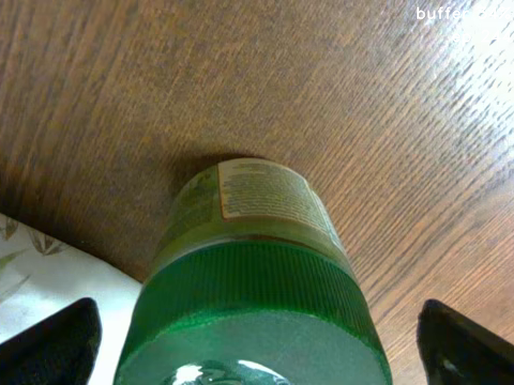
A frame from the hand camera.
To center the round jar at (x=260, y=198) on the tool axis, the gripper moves 2 mm to the right and 24 mm up.
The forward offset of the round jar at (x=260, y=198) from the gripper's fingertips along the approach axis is 26 mm.
